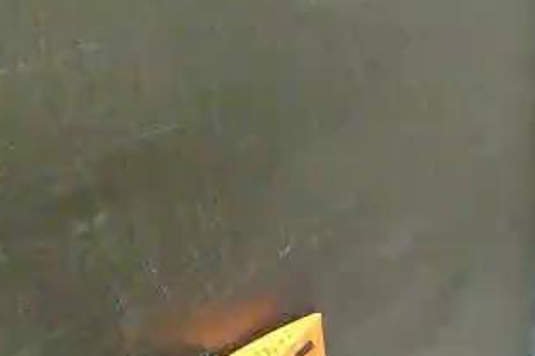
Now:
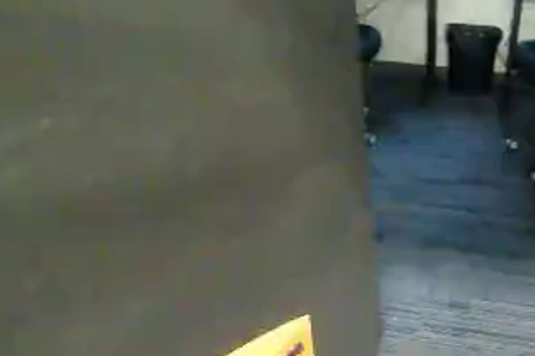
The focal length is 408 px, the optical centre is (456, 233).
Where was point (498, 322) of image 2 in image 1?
out of view
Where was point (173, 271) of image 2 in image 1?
hidden
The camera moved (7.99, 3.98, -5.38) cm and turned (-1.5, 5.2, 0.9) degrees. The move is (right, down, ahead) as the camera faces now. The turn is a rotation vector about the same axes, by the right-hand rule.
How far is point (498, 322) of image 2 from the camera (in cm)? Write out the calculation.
Same point in image 1: out of view, so can't triangulate
Depth by eye ≈ 131.4 cm
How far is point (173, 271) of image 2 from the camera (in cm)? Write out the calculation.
Same point in image 1: hidden, so can't triangulate
Depth by eye ≈ 36.2 cm
